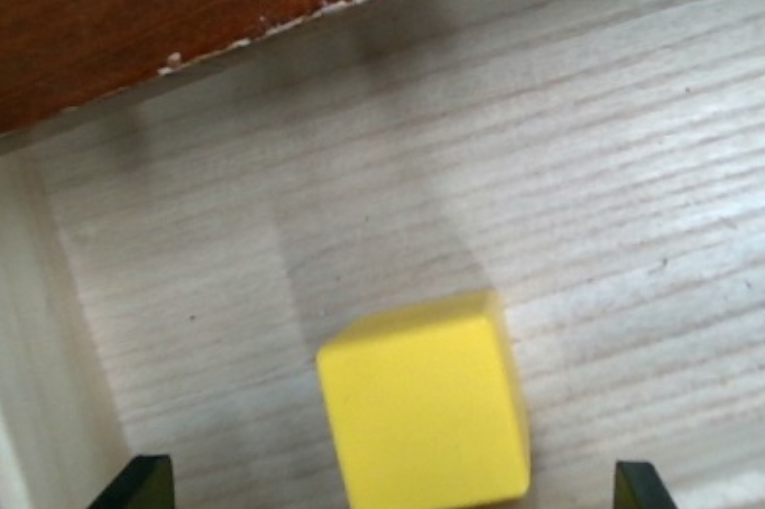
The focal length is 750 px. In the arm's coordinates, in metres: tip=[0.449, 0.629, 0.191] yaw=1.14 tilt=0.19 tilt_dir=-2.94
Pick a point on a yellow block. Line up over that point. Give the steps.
Yellow block: at (417, 378)
Where the gripper would land: (422, 438)
Gap right in the picture ≈ -0.001 m
Gap up in the picture ≈ 0.016 m
Picture right, in the arm's axes = (cos(yaw), sin(yaw)) = (cos(1.14), sin(1.14)) = (0.418, 0.909)
Picture up, in the arm's axes = (-sin(yaw), cos(yaw)) = (-0.909, 0.418)
Move = gap right × picture right + gap up × picture up = -0.001 × (0.418, 0.909) + 0.016 × (-0.909, 0.418) = (-0.015, 0.006) m
Target = tip + move = (0.449, 0.629) + (-0.015, 0.006) = (0.434, 0.635) m
Length of the move = √((-0.015)² + 0.006²) = 0.016 m
Already lined up (within 0.02 m)? 0.016 < 0.02, so yes
